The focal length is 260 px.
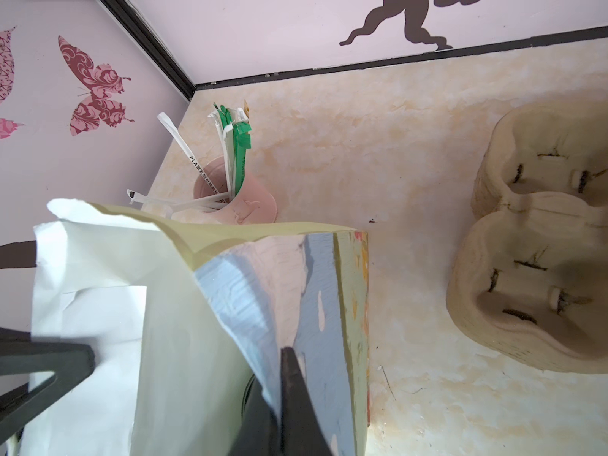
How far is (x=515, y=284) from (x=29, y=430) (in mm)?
360

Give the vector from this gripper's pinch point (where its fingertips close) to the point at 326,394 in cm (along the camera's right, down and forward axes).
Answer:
(2.1, 2.9, 3.3)

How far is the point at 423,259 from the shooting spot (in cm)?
35.6

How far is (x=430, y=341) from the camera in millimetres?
325

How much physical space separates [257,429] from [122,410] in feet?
0.43

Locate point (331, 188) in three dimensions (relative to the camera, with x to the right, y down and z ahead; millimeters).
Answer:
(44, -64, 436)

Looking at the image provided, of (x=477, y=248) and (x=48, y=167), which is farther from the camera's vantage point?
(x=48, y=167)

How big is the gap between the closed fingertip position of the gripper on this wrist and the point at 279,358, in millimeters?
13

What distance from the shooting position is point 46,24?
0.42m

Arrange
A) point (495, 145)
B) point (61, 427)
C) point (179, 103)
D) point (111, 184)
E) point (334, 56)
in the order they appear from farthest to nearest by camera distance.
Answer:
point (179, 103), point (111, 184), point (334, 56), point (495, 145), point (61, 427)

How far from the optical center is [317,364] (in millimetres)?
121

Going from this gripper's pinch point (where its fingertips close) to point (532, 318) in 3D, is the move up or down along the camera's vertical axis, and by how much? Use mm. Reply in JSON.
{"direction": "down", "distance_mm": 25}

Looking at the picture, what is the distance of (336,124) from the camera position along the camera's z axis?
476mm

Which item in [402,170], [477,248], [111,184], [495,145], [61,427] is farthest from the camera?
[111,184]

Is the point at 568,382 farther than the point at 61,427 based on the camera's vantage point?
Yes

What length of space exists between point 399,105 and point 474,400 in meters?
0.40

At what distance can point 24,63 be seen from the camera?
40.6 cm

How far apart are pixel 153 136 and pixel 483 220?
738mm

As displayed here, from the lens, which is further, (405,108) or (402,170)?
(405,108)

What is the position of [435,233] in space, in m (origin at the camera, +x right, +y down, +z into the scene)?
(0.173, 0.006, 0.363)

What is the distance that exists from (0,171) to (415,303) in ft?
2.34

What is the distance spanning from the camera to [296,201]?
449mm

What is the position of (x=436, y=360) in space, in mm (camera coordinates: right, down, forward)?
(150, 141, 317)

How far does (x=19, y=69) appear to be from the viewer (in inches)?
15.78

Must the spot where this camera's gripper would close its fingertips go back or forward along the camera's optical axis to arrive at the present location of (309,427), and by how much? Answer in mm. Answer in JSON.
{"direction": "back", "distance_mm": 33}

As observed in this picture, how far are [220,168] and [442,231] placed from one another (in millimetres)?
336

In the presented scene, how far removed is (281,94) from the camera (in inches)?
21.78
